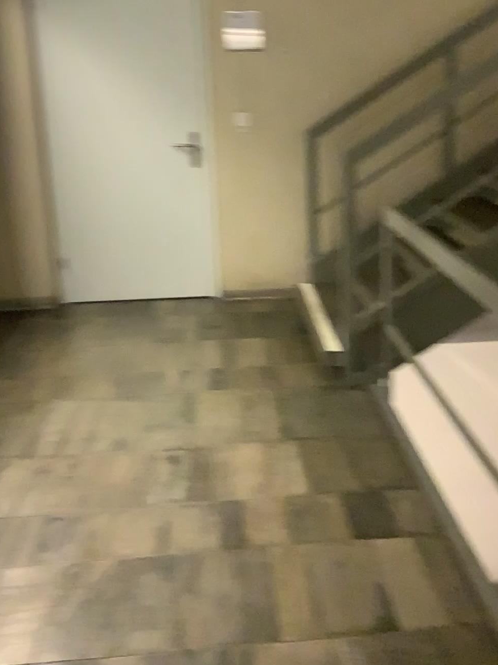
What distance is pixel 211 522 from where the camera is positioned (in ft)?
9.38

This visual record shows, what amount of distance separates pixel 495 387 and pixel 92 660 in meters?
1.49

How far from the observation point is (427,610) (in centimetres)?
234

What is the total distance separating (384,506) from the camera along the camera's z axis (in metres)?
2.90

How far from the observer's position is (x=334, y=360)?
420 centimetres

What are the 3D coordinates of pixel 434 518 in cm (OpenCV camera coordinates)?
(63, 63, 281)

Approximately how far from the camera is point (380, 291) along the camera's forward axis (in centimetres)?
454

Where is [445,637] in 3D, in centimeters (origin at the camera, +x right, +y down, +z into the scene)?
(53, 81, 223)

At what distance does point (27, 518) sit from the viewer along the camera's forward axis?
293 centimetres

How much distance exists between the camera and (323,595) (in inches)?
96.1

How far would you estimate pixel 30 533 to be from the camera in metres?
2.83

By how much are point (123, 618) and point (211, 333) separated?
2564 millimetres

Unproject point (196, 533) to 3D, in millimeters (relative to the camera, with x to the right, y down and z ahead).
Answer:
(-174, 667, 2794)

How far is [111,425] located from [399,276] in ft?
6.31

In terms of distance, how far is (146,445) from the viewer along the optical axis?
3447 mm
